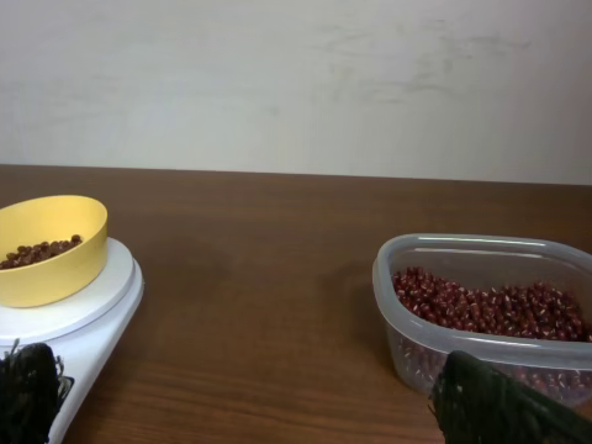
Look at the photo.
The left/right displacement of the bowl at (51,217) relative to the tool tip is nineteen centimetres left.
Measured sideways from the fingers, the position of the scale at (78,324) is thirteen centimetres left.
